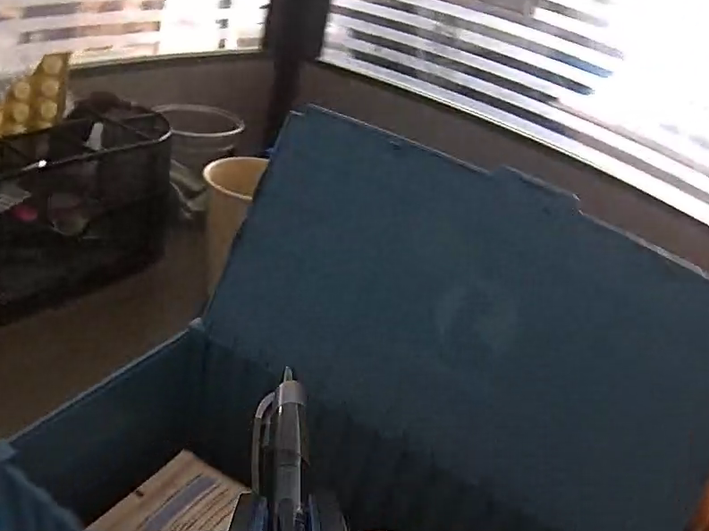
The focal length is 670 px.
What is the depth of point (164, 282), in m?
0.48
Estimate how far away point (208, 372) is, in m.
0.28
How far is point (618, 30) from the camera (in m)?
0.44
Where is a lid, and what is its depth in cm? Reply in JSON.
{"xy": [553, 360], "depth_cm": 21.8}
